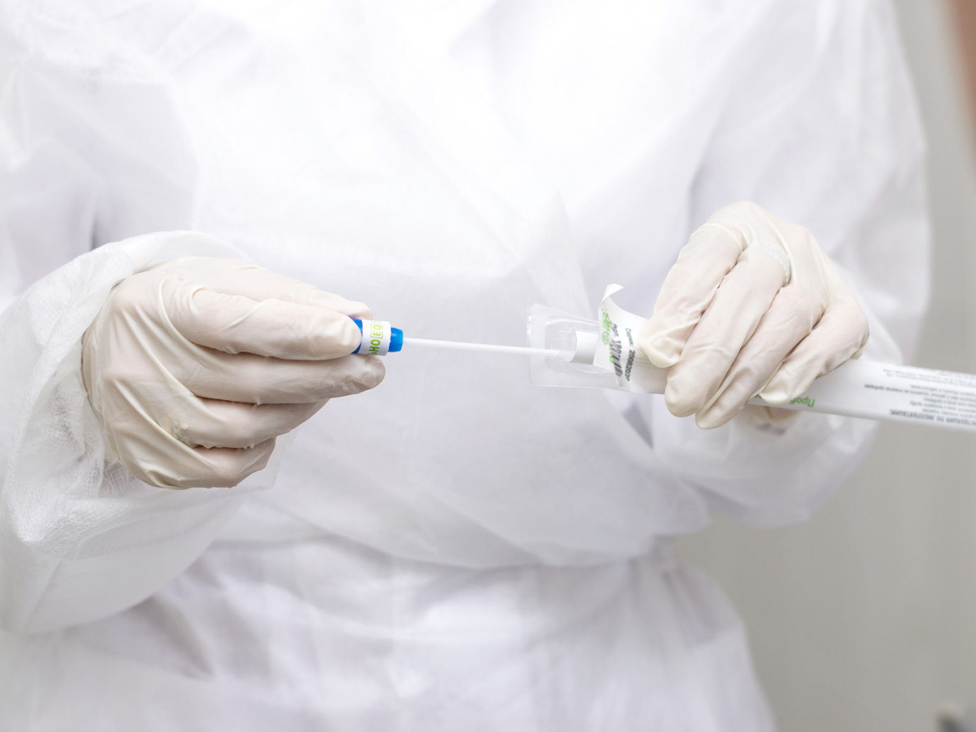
Query: check: width of the latex glove at (217, 368) < 4.5 centimetres? (yes/no)
Result: No
Query: What's the 3D distance the white swab shaft at (484, 347) to the latex glove at (217, 368), in cm? Don't use digits.
Result: Eleven centimetres
Query: How much distance separates the camera from the white swab shaft, in cm? Don't use digits.
Result: Fifty-one centimetres
